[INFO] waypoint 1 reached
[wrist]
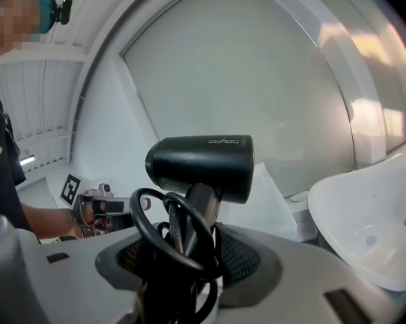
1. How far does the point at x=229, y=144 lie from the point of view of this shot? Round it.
Around 11cm
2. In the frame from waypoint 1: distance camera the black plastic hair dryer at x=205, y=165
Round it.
Around 11cm
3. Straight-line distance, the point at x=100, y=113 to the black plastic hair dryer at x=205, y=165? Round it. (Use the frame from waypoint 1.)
Around 164cm
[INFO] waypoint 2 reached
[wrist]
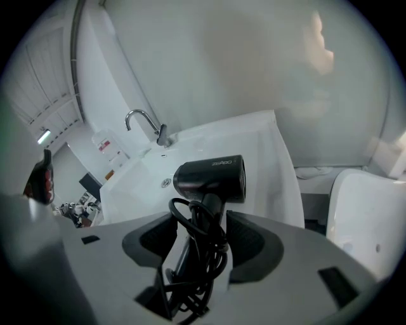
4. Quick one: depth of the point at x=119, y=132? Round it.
Around 84cm
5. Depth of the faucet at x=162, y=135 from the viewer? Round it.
Around 42cm
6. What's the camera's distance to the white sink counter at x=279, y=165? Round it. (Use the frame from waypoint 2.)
Around 15cm
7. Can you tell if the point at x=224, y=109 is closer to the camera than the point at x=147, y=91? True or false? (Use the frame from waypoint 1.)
True
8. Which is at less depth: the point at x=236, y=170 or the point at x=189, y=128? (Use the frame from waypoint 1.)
The point at x=236, y=170
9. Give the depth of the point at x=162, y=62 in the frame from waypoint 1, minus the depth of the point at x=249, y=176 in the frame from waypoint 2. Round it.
58cm
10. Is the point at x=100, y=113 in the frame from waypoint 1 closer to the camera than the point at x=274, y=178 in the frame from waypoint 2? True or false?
False
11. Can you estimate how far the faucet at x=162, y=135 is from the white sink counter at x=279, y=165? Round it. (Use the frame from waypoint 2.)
Around 45cm
